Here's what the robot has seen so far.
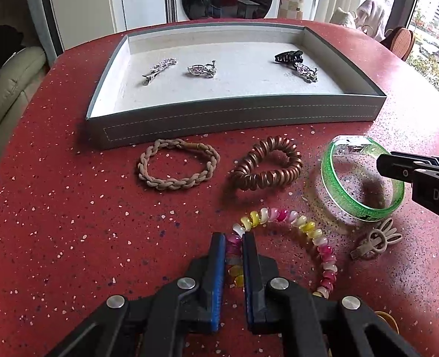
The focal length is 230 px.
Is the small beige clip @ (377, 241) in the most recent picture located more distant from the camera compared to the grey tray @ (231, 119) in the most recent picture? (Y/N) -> N
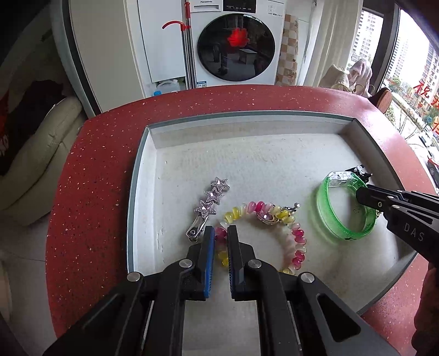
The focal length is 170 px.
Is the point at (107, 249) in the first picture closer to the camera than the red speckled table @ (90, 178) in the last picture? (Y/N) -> Y
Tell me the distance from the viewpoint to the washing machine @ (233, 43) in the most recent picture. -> about 0.747 metres
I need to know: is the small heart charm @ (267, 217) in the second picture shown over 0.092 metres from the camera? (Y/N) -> Y
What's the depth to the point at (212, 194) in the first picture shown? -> about 0.161 metres
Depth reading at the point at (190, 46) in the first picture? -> about 0.304 metres
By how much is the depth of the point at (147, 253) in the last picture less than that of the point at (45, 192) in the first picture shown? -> 0.048 metres
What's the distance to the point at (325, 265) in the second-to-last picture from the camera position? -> about 0.124 metres
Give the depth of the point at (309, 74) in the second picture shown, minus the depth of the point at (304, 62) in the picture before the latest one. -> 0.590 metres
